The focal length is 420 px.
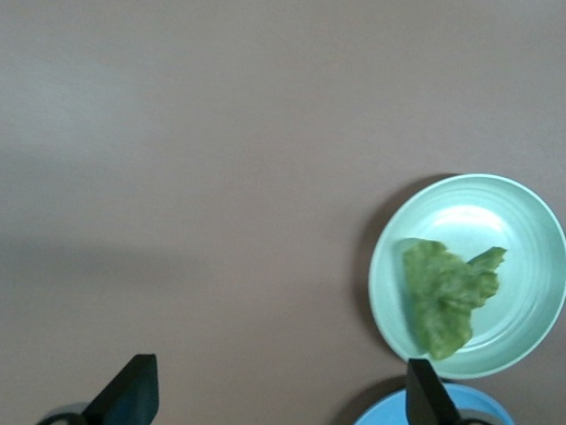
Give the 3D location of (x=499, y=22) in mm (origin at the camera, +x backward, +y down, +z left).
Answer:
(-390, -181, -206)

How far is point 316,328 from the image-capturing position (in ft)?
1.345

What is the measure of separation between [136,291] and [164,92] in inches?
7.18

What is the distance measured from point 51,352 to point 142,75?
26.5cm

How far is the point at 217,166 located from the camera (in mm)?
391

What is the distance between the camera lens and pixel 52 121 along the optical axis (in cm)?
38.1

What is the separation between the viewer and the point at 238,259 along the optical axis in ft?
1.312

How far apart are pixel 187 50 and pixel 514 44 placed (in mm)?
307

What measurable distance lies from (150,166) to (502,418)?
1.380 feet

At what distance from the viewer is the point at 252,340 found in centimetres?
40.8

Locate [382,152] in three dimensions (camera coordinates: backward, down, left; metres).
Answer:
(-0.397, -0.057, -0.095)

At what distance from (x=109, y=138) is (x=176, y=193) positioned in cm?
7.5

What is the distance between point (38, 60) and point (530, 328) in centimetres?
51.5

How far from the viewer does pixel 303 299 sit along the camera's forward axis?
0.407 m

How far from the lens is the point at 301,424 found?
1.371 feet

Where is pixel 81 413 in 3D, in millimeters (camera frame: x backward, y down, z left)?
(-118, 55, 55)

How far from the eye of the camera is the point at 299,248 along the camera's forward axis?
1.319 ft

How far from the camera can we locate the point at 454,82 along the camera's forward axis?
39.4cm
